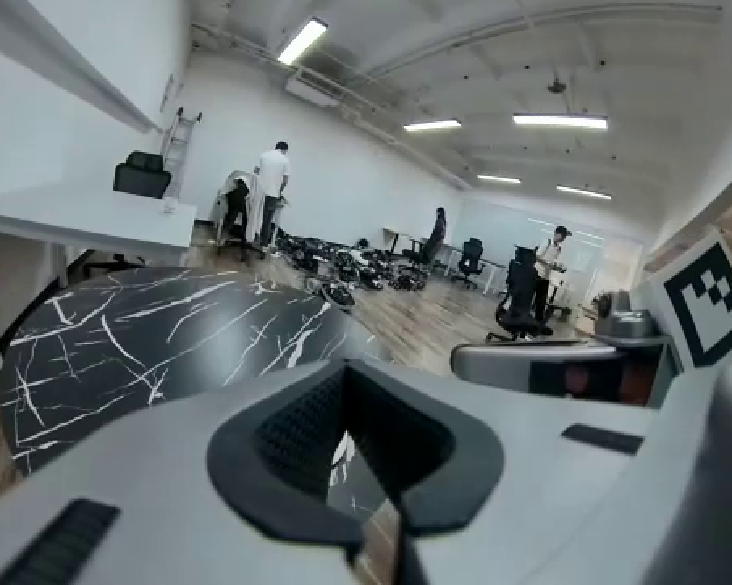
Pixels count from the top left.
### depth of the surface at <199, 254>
246cm

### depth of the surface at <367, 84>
356cm

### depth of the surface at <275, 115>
344cm

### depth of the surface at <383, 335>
231cm

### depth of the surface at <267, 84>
309cm

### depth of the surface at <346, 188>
480cm

